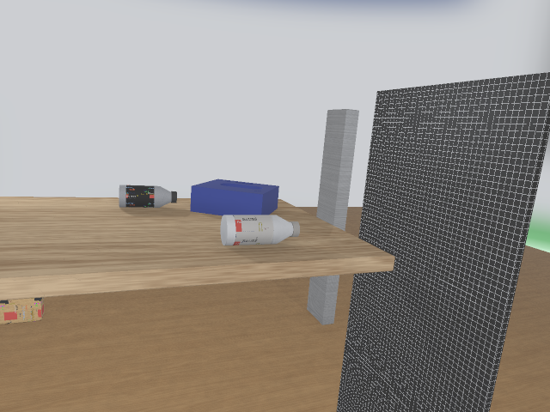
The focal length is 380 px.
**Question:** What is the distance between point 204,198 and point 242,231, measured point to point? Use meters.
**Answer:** About 0.282 m.

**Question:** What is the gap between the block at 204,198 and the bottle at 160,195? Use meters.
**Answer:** About 0.040 m.

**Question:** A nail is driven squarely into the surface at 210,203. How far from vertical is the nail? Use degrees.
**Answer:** About 90°.

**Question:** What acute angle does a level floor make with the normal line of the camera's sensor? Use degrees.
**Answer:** About 11°.

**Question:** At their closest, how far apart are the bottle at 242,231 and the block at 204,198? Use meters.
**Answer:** About 0.150 m.

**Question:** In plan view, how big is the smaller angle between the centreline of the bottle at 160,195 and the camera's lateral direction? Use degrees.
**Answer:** About 18°.

